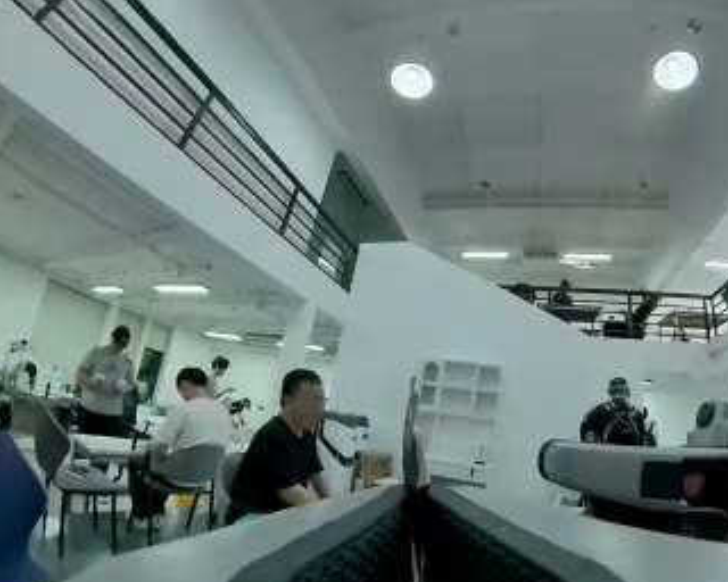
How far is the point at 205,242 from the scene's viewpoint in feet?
10.54

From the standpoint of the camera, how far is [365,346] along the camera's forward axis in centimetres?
480.7

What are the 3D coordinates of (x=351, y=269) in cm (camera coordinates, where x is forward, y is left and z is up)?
(590.7, 21.6, 37.1)

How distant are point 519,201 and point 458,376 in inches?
185.14

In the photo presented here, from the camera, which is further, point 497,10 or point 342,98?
point 342,98

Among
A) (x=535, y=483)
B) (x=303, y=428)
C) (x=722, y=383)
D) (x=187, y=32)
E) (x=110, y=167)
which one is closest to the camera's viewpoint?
(x=303, y=428)

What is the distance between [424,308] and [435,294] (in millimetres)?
255

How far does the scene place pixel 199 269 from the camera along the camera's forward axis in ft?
15.54

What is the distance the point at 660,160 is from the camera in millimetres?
4766

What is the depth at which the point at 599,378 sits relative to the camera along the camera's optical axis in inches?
139.30

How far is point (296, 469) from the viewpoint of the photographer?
1.59 m

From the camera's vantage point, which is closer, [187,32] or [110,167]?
[110,167]

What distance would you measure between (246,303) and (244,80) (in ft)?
11.07

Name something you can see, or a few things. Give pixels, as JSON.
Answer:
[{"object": "tea bag", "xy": [410, 437]}]

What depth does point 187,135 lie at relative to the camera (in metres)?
2.92

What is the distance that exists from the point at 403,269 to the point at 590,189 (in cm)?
448.9

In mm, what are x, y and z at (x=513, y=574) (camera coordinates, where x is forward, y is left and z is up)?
(60, -33, -66)

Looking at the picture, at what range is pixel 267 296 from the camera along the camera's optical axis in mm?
5402
